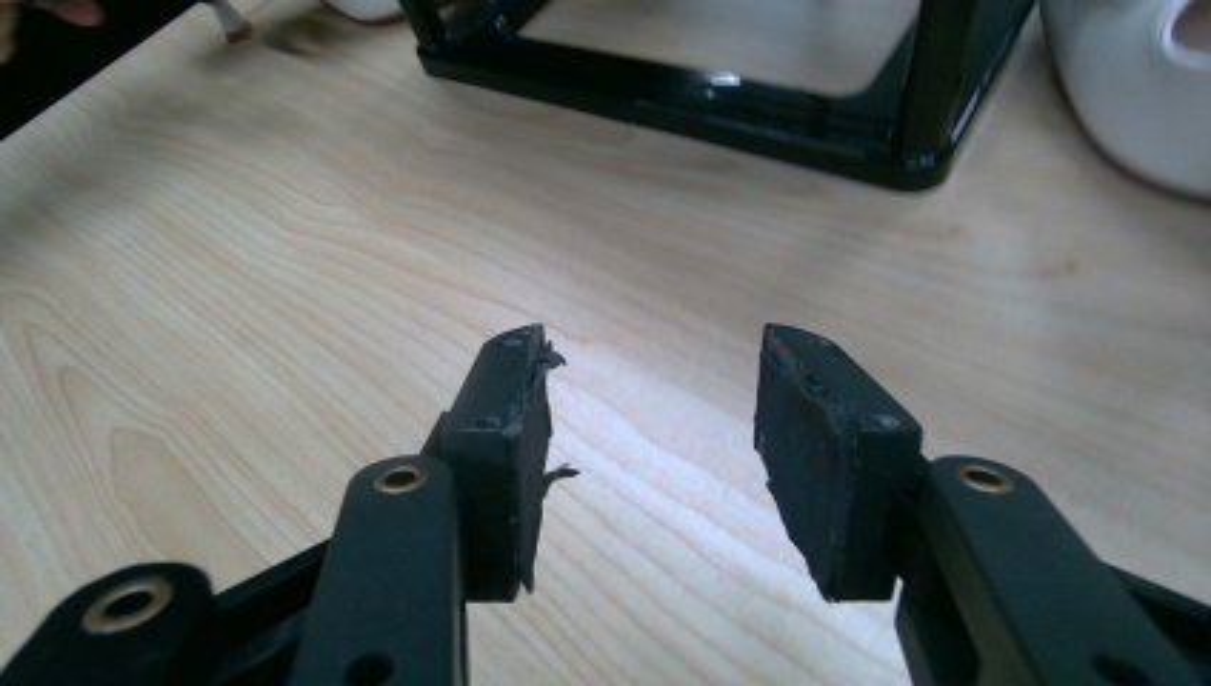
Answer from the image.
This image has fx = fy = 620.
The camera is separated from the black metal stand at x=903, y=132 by 21 centimeters.
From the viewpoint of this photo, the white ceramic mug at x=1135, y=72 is 18 centimeters away.
